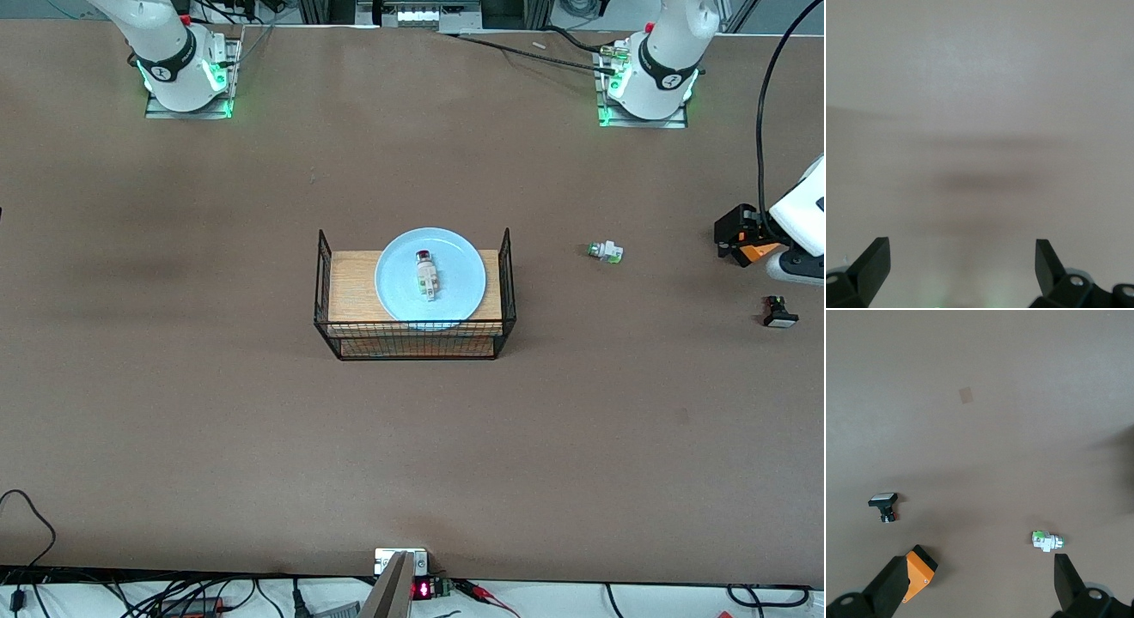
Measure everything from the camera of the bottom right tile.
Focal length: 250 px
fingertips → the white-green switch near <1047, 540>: 37.0 centimeters
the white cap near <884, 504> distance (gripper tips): 41.1 centimeters
